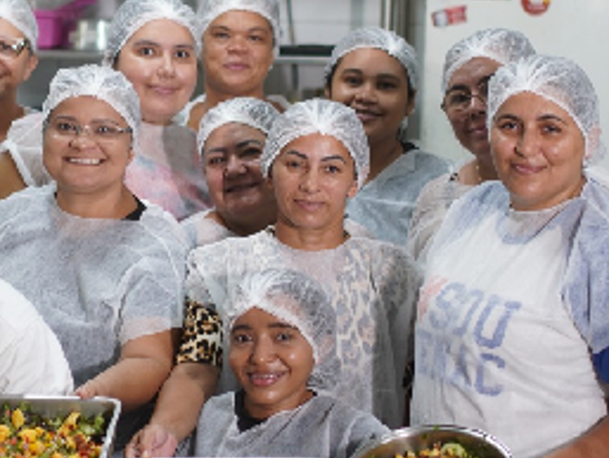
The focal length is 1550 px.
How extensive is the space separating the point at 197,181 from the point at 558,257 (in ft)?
4.73

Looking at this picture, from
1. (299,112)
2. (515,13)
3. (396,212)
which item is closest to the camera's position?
(299,112)

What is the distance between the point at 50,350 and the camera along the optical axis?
294cm

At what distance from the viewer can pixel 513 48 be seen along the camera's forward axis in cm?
397

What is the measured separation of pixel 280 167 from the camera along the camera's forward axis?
337 cm

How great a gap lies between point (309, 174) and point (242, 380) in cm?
49

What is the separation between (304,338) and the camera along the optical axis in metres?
3.10

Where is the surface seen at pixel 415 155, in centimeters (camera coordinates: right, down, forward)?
(30, -20, 417)

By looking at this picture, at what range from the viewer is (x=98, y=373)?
3.38m

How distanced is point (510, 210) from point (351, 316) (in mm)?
444

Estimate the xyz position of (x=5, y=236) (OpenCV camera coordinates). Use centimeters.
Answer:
(-68, 2, 350)

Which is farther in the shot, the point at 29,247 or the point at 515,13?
the point at 515,13

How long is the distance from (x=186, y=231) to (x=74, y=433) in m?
1.06

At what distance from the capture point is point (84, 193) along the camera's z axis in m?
3.49

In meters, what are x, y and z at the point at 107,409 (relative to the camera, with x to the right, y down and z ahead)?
(-0.35, 0.32, 2.79)

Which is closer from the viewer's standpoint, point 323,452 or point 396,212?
point 323,452

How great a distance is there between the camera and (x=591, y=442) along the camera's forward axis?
115 inches

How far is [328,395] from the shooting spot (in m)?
3.14

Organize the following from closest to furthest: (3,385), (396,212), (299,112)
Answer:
(3,385) < (299,112) < (396,212)

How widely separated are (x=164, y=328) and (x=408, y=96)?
1.20 metres

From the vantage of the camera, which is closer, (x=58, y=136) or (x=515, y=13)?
(x=58, y=136)

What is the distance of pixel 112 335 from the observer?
3.36 meters

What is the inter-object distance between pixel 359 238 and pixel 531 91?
1.93ft
